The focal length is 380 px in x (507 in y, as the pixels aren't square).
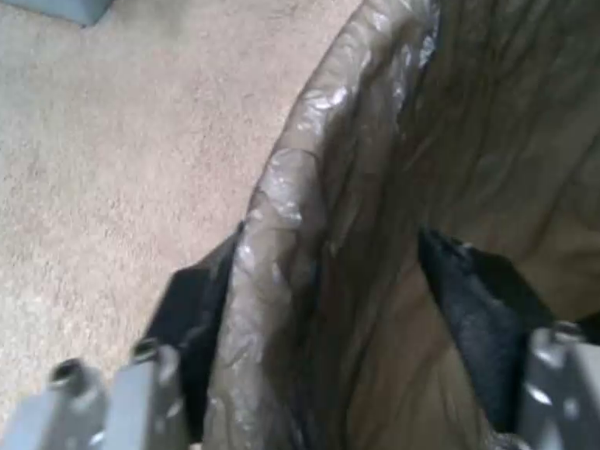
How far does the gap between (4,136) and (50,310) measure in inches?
7.17

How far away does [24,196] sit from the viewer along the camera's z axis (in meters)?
0.397

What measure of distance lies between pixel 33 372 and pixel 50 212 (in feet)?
0.397

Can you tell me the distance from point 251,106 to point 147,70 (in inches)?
5.26

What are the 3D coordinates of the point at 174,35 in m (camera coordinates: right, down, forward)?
(-0.153, -0.173, 0.471)

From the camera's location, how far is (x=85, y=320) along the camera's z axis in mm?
345

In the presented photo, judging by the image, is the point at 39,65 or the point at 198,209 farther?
the point at 39,65

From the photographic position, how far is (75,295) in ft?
1.161

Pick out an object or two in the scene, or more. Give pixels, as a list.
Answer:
- trash bin (395, 195)

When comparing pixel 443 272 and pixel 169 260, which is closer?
pixel 443 272

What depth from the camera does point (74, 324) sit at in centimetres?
34.4

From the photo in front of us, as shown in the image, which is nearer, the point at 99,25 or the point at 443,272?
the point at 443,272

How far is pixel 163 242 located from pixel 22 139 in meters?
0.203

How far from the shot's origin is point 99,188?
0.396 m

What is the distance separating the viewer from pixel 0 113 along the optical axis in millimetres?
440

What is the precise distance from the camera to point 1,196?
400 mm

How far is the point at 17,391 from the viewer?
33.3cm

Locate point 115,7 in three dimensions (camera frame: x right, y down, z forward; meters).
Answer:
(-0.237, -0.210, 0.498)
